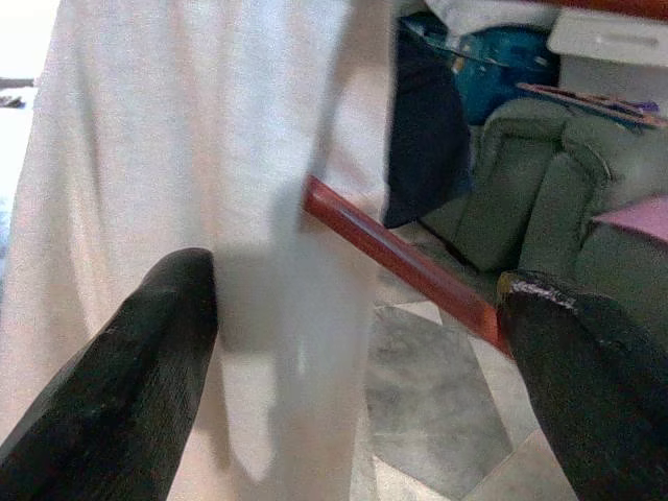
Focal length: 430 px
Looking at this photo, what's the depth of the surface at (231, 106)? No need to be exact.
I'd estimate 9 centimetres.
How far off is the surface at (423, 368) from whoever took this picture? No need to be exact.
101 centimetres or so.
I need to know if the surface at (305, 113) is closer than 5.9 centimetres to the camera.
Nope.
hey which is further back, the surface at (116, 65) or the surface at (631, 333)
That would be the surface at (116, 65).
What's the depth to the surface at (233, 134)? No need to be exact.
9 centimetres.
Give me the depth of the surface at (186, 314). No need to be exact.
That's 8 centimetres.
